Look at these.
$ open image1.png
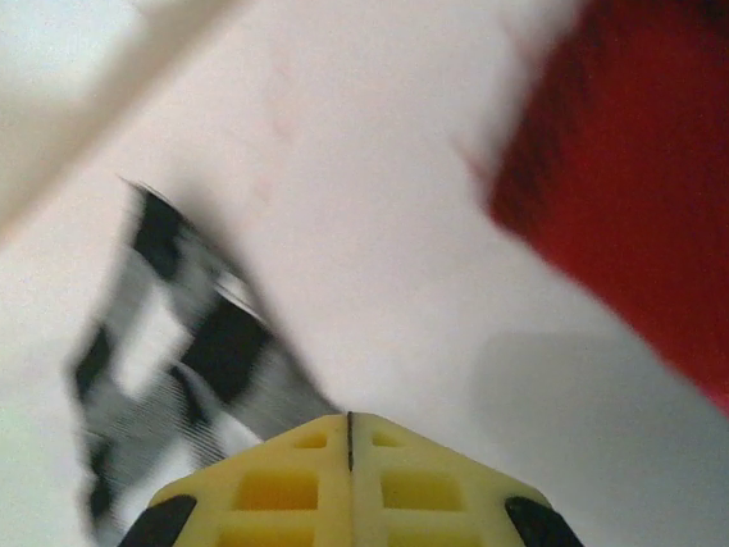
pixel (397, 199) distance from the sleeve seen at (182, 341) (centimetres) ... 9.6
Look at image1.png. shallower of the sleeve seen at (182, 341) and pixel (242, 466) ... pixel (242, 466)
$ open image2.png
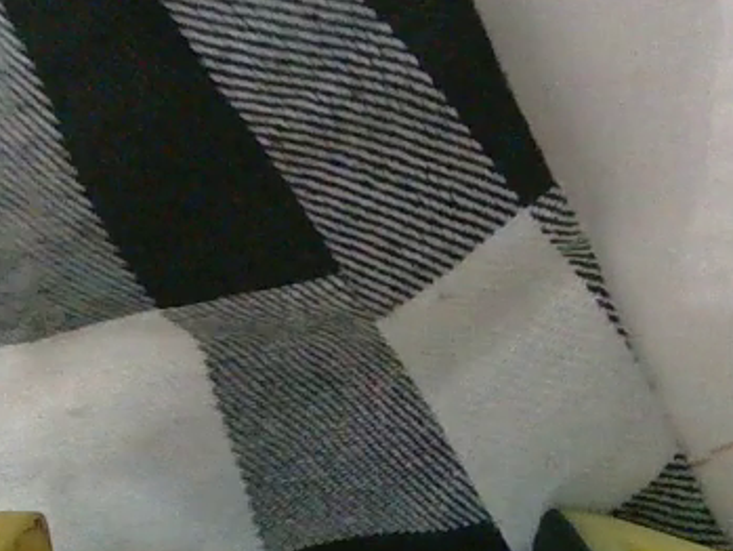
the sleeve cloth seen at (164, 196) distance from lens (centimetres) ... 9.2
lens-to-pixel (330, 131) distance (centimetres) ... 8.9
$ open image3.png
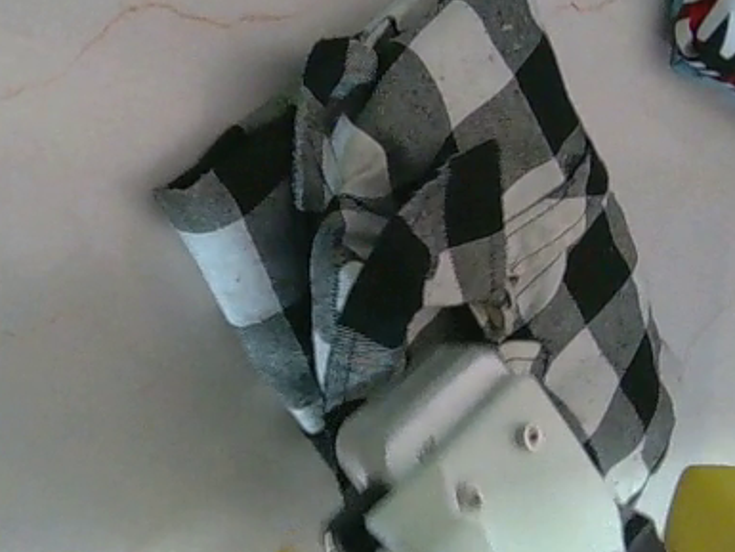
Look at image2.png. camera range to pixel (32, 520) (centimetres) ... 8.4
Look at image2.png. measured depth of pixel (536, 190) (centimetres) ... 8.9
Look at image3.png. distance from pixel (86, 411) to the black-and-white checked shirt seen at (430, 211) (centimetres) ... 13.1
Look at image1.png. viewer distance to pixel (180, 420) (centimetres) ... 17.8
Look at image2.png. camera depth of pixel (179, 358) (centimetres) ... 9.9
